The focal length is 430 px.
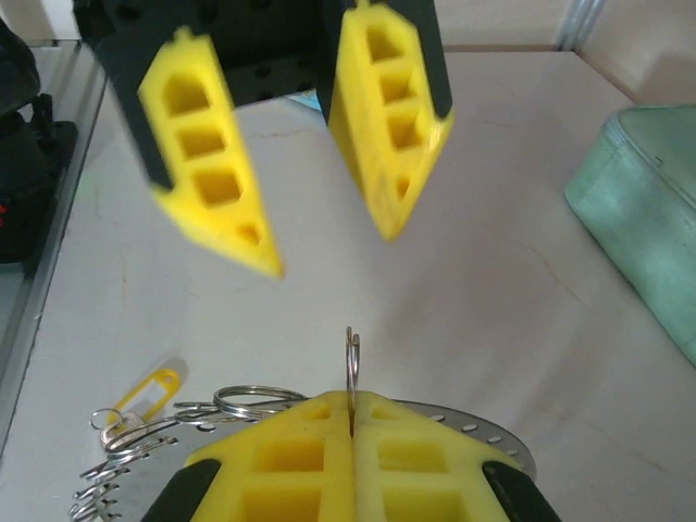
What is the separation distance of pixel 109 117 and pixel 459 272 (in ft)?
1.355

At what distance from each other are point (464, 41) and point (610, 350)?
1.897 ft

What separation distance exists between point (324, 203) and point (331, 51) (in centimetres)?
27.7

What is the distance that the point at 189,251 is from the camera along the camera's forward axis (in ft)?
1.174

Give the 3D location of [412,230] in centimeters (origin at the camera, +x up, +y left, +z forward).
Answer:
(2.9, -6.2, 39.6)

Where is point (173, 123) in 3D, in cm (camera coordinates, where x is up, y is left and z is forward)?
(3.4, 4.3, 10.5)

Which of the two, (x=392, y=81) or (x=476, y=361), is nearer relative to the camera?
(x=392, y=81)

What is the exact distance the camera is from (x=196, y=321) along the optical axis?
31.6 cm

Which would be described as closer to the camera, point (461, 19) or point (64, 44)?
point (64, 44)

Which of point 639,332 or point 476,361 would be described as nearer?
point 476,361

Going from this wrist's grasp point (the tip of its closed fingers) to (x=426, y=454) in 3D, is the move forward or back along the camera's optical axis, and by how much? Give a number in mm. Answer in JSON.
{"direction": "back", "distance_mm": 23}

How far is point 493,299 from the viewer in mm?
351

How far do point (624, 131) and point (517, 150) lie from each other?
133mm

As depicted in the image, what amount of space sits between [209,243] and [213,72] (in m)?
0.043

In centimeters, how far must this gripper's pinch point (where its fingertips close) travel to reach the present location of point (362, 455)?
2.9

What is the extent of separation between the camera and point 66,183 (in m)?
0.398

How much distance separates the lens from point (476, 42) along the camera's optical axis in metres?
0.714

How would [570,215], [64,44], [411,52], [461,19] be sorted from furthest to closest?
[461,19], [64,44], [570,215], [411,52]

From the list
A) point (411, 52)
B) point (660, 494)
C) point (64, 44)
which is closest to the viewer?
point (411, 52)

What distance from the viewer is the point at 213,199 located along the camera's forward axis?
0.384 ft

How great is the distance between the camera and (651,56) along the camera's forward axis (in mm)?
614

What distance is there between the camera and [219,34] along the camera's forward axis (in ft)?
0.425

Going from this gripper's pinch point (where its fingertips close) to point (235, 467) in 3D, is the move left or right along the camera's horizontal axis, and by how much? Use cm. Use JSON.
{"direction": "left", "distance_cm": 1.7}

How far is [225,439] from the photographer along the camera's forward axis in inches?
2.75

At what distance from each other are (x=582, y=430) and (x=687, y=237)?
166mm

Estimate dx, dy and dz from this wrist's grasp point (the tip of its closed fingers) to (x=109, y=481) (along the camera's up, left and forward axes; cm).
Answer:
(-2.5, 6.5, 1.9)

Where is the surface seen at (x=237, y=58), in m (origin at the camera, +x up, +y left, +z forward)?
(0.068, 0.036, 0.143)
